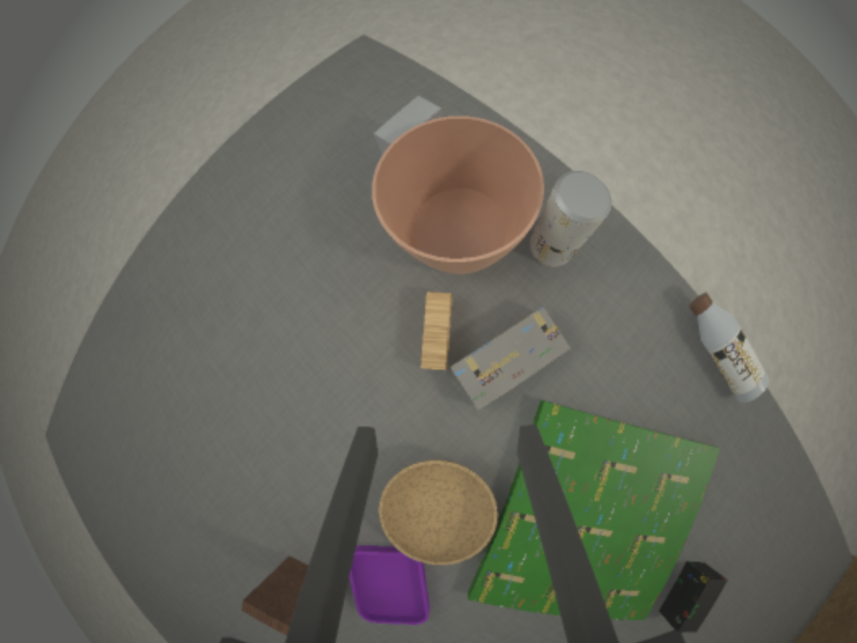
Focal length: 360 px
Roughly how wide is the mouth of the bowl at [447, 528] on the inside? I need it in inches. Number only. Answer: 4.7
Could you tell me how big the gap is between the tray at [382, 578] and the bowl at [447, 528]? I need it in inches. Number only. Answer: 0.4
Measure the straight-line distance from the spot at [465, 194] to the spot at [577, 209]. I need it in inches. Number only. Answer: 7.0
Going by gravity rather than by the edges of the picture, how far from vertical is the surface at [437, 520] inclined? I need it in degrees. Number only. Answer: 89
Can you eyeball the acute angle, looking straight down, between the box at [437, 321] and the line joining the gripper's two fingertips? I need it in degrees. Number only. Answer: 85
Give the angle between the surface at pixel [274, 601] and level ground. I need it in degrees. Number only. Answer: 90
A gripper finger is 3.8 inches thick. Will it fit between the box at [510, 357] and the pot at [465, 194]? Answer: No.
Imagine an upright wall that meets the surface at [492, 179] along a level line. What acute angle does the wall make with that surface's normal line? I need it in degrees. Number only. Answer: 77
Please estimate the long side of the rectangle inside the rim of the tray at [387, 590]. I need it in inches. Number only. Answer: 4.2
